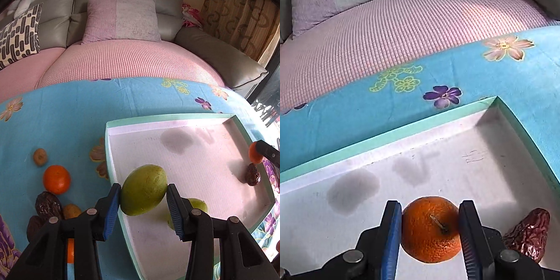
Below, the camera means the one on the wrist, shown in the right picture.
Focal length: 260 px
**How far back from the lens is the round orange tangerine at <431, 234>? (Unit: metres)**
0.112 metres

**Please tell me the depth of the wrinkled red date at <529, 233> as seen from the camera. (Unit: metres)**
0.159 metres

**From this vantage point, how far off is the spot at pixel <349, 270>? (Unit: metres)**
0.070 metres

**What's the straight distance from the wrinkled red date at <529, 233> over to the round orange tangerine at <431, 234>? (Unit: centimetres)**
8.8 centimetres

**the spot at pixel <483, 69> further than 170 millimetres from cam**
yep

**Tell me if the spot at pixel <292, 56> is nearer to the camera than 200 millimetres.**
nope

